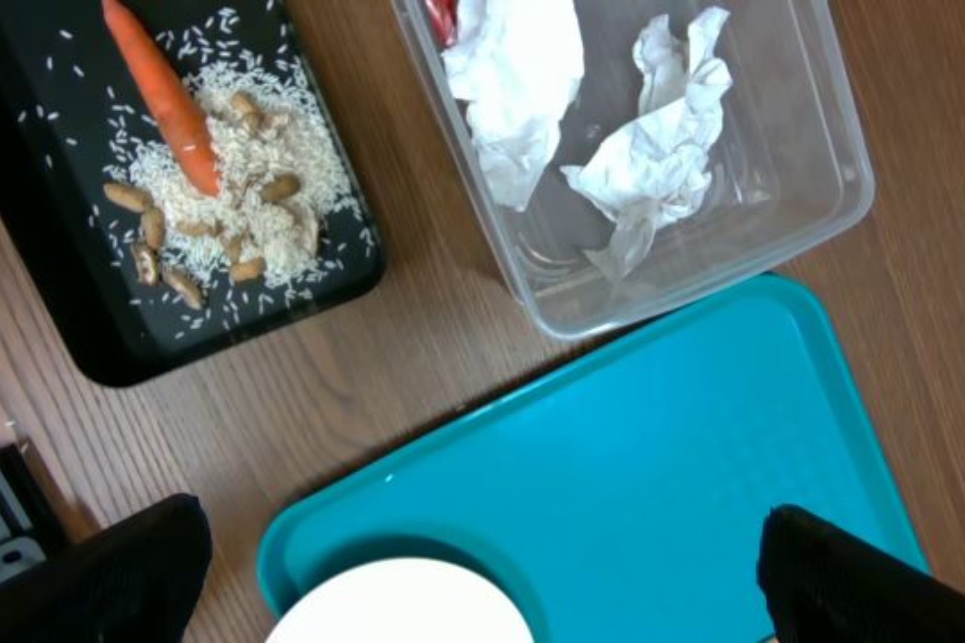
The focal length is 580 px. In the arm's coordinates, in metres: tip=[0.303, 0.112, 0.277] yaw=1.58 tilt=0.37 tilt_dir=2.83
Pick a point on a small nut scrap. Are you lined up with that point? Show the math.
Small nut scrap: at (129, 197)
Going straight down, the gripper lands at: (434, 328)
Error right in the picture ≈ -0.180 m
Error up in the picture ≈ 0.080 m
Picture right, in the arm's axes = (cos(yaw), sin(yaw)) = (cos(1.58), sin(1.58)) = (-0.009, 1.000)
Picture up, in the arm's axes = (-sin(yaw), cos(yaw)) = (-1.000, -0.009)
Move = error right × picture right + error up × picture up = -0.180 × (-0.009, 1.000) + 0.080 × (-1.000, -0.009) = (-0.078, -0.181) m
Target = tip + move = (0.303, 0.112) + (-0.078, -0.181) = (0.225, -0.069) m
Length of the move = √((-0.078)² + (-0.181)²) = 0.197 m
Lined up (within 0.02 m)? 0.197 ≥ 0.02, so no
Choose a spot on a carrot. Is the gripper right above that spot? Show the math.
Carrot: at (176, 113)
Going straight down, the gripper lands at: (434, 328)
Error right in the picture ≈ -0.144 m
Error up in the picture ≈ 0.123 m
Picture right, in the arm's axes = (cos(yaw), sin(yaw)) = (cos(1.58), sin(1.58)) = (-0.009, 1.000)
Picture up, in the arm's axes = (-sin(yaw), cos(yaw)) = (-1.000, -0.009)
Move = error right × picture right + error up × picture up = -0.144 × (-0.009, 1.000) + 0.123 × (-1.000, -0.009) = (-0.122, -0.145) m
Target = tip + move = (0.303, 0.112) + (-0.122, -0.145) = (0.181, -0.033) m
Length of the move = √((-0.122)² + (-0.145)²) = 0.189 m
Lined up (within 0.02 m)? 0.189 ≥ 0.02, so no
